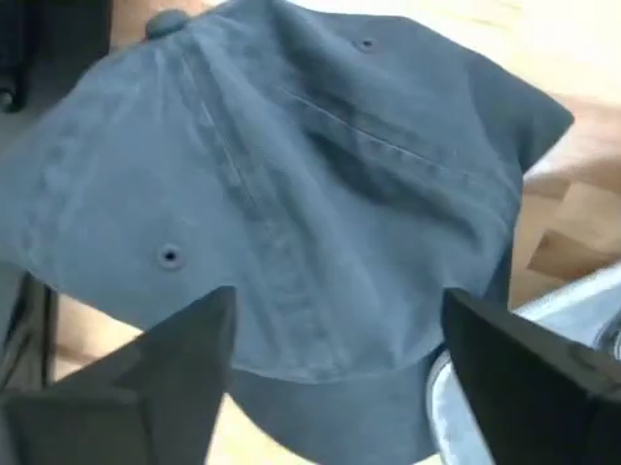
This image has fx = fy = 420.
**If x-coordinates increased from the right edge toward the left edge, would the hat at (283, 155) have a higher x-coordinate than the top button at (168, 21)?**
no

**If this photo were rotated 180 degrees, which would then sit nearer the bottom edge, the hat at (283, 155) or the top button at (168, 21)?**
the top button

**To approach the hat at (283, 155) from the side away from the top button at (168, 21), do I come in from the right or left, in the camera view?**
right

